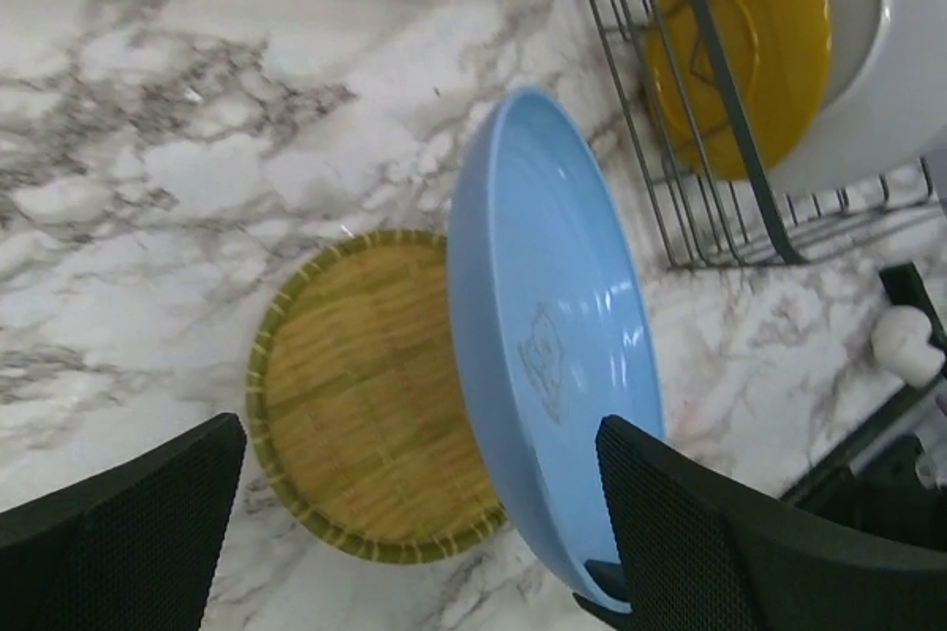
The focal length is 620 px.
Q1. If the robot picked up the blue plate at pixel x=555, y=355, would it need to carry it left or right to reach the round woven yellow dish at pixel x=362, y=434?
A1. left

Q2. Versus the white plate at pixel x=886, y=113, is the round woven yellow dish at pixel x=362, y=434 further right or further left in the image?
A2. left

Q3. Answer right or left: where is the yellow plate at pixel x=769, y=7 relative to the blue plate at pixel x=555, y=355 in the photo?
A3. right

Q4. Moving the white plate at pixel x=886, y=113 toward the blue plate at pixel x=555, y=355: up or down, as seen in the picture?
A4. down

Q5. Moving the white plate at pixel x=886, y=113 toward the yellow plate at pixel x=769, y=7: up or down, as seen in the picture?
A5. up

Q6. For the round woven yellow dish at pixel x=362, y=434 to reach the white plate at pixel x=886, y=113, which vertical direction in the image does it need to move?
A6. up

